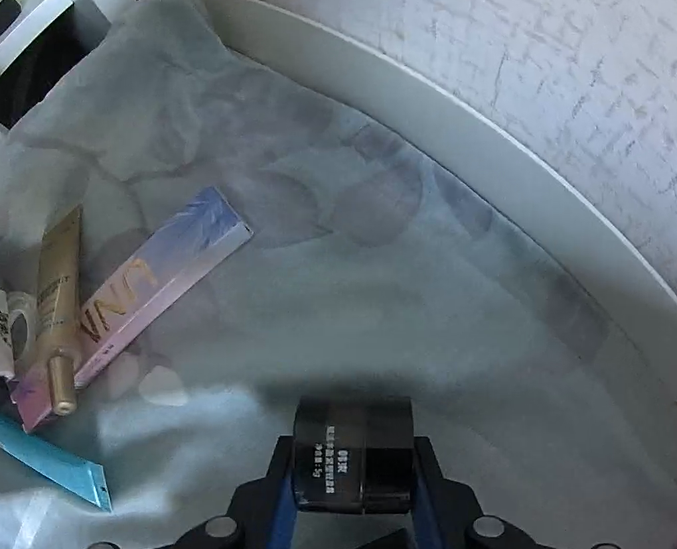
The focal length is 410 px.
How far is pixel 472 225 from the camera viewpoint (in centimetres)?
13.1

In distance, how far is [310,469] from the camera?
0.099m

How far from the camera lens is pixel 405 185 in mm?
138

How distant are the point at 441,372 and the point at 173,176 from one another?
12.8 centimetres

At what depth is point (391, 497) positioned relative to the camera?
0.316 ft

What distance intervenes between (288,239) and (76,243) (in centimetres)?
9.7

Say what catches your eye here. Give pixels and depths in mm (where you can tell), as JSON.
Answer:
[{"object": "small dark jar", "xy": [355, 459], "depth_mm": 100}, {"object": "white curved tray", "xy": [551, 214]}, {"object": "textured wall", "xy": [650, 61]}]

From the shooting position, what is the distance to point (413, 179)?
0.139 metres

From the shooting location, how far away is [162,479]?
123mm

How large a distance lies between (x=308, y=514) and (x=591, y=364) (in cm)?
10.5

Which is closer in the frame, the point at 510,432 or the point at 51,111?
the point at 510,432

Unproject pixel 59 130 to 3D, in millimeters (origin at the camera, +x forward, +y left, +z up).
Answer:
(160, 137, 78)

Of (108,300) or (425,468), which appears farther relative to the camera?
(108,300)

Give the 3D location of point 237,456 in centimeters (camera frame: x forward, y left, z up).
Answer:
(12.2, 3.4, -5.9)

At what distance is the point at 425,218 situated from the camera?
13.3 cm

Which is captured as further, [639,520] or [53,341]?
[53,341]

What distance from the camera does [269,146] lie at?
0.153 metres

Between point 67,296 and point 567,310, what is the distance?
0.603 ft
